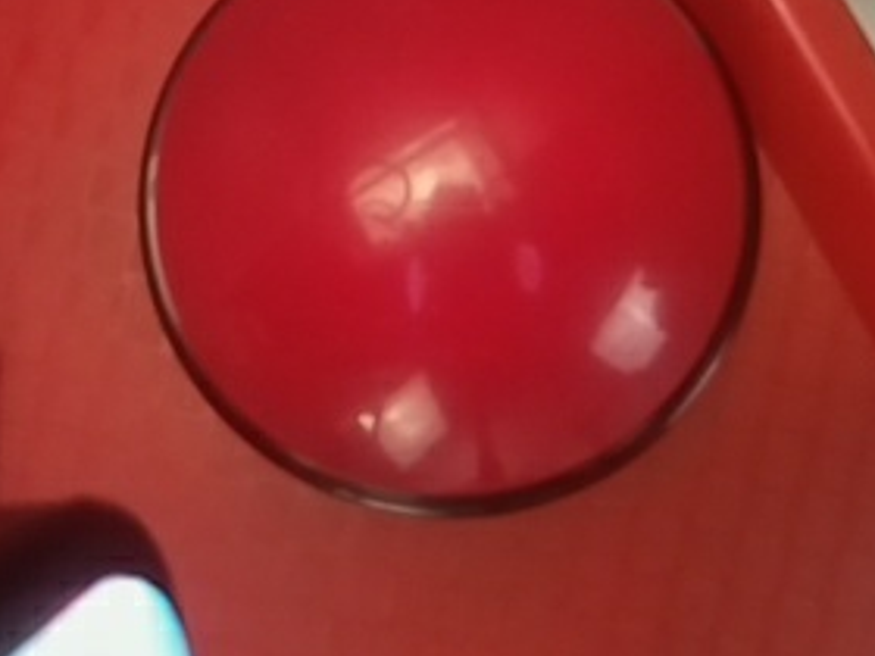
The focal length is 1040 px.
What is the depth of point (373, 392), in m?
0.118
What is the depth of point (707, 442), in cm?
15.8
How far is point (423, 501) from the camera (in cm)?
12.2
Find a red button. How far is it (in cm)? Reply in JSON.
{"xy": [451, 204], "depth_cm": 11.7}
